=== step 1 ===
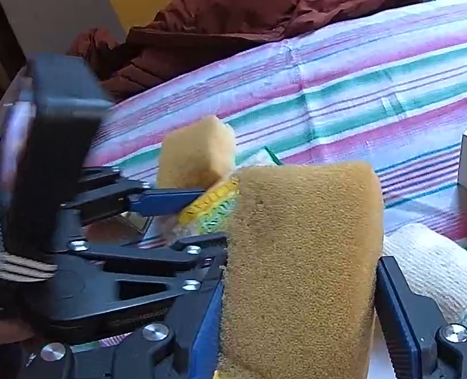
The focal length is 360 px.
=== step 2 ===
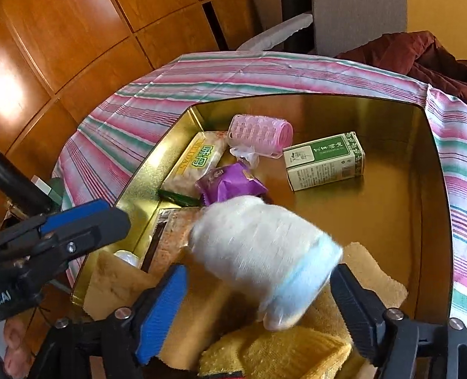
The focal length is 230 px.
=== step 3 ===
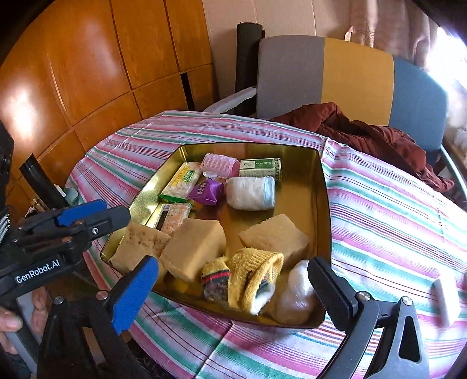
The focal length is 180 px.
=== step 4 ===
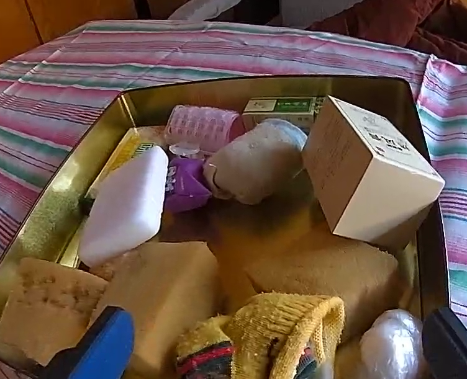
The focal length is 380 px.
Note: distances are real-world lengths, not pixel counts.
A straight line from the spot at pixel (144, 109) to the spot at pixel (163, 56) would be 19.7 centimeters long.
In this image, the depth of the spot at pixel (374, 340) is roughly 15.0 centimeters.
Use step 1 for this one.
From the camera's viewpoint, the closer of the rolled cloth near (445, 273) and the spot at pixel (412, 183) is the rolled cloth near (445, 273).
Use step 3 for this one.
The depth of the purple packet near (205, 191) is 27.2 centimeters.
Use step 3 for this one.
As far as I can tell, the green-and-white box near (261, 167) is 29.4 centimeters from the camera.
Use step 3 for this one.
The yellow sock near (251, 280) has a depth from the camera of 14.2 centimeters.
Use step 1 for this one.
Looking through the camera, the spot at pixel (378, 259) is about 10.2 centimeters away.
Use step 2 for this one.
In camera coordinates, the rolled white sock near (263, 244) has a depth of 9.8 centimeters.
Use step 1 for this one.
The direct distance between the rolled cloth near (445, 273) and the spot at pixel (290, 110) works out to 20.6 centimeters.
